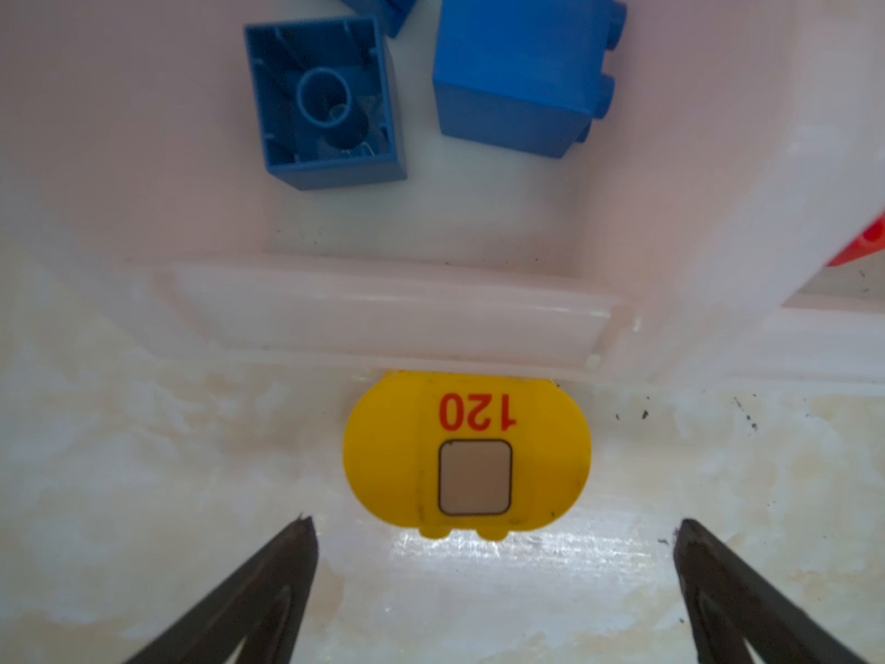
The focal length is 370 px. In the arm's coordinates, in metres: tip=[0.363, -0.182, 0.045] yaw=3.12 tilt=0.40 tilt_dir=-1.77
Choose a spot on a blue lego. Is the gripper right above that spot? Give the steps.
Blue lego: at (331, 130)
Where the gripper would land: (491, 533)
Offset right in the picture ≈ -0.039 m
Offset up in the picture ≈ 0.096 m
Picture right, in the arm's axes = (cos(yaw), sin(yaw)) = (cos(3.12), sin(3.12)) = (-1.000, 0.022)
Picture up, in the arm's axes = (-sin(yaw), cos(yaw)) = (-0.022, -1.000)
Move = offset right × picture right + offset up × picture up = -0.039 × (-1.000, 0.022) + 0.096 × (-0.022, -1.000) = (0.037, -0.097) m
New position = tip + move = (0.363, -0.182) + (0.037, -0.097) = (0.400, -0.279) m
Length of the move = √(0.037² + (-0.097)²) = 0.104 m
Lined up (within 0.02 m)? 0.104 ≥ 0.02, so no
